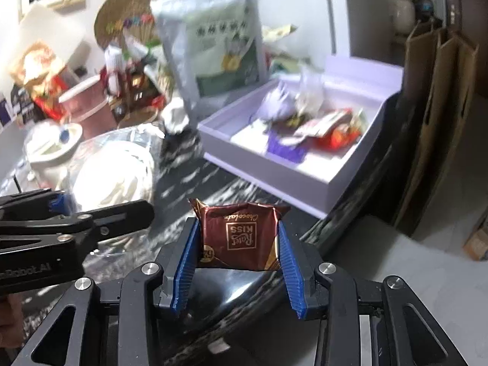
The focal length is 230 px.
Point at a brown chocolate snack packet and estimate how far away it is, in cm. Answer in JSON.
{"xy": [240, 236], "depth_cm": 11.2}
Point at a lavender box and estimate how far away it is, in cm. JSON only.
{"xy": [282, 168], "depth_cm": 25.8}
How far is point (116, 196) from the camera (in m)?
0.129
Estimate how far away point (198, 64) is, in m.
0.385
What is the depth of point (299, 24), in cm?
57.6
